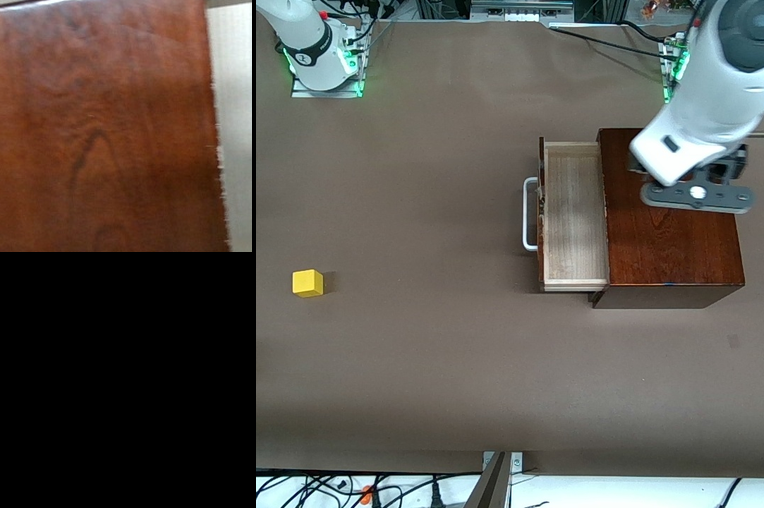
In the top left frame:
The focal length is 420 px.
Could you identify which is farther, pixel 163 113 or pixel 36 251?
pixel 36 251

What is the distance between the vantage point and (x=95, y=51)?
1.107 ft

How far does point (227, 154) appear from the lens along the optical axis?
44.5 cm

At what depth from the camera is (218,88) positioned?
426 mm

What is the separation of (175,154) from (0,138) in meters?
0.152

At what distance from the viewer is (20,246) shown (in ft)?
1.295

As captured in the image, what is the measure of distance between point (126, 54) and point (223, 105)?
0.140 m

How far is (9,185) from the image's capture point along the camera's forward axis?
378mm

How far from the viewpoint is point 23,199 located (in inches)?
14.97

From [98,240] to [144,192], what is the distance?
0.065m

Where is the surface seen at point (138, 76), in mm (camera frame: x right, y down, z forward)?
(10, -40, 340)

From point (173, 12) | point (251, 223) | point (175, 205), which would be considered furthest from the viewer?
point (251, 223)

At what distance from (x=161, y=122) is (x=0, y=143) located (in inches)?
5.58

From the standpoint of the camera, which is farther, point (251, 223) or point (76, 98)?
point (251, 223)

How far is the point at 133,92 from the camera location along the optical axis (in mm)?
344

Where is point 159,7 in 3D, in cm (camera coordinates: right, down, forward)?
(2.5, -9.2, 32.4)

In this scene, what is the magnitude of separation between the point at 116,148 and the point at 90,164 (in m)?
0.028

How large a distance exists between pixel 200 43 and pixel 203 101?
1.81 inches

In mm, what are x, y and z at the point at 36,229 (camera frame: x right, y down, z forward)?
(-83, 96, 388)

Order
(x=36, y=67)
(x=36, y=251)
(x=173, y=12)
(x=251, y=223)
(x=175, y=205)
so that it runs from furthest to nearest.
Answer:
(x=251, y=223), (x=36, y=251), (x=175, y=205), (x=36, y=67), (x=173, y=12)

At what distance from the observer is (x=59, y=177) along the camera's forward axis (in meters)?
0.371

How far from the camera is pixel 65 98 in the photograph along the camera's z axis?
35.0cm

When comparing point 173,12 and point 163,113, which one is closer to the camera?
point 173,12
